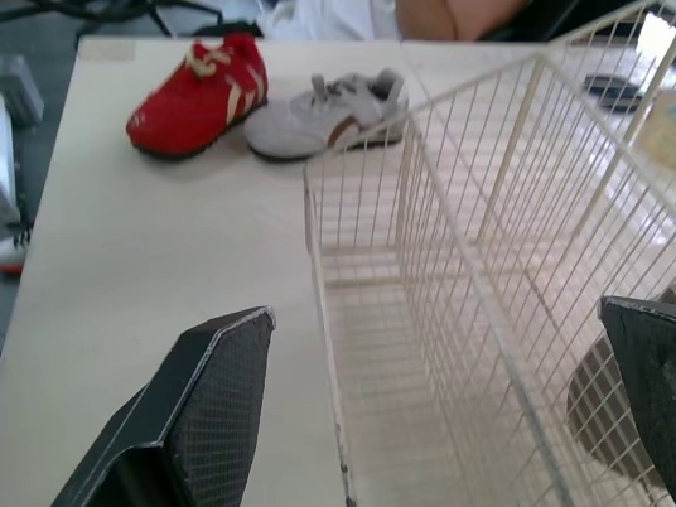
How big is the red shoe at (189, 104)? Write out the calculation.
Physical size ≈ 15.2 cm
Opposite edges: (136, 147), (258, 50)
Size in the image = √((258 - 136)² + (147 - 50)²) = 156 px
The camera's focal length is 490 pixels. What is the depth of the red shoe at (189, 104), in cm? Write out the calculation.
Distance from the camera = focal length × physical size / size in the image = 490 × 15.2 / 156 = 47.7 cm
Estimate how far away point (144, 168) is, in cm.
44.2
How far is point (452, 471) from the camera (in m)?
0.304
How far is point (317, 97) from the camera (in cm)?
46.5
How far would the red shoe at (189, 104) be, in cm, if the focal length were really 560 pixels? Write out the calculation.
Distance from the camera = focal length × physical size / size in the image = 560 × 15.2 / 156 = 54.6 cm
